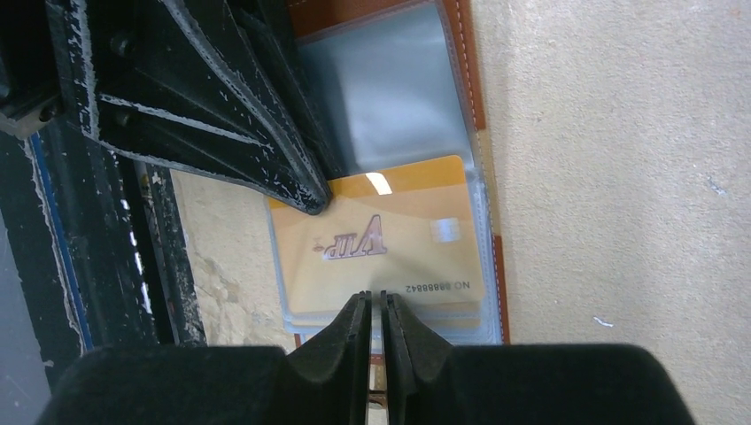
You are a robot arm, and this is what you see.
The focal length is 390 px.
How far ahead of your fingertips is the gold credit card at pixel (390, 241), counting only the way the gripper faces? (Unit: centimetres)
2.0 centimetres.
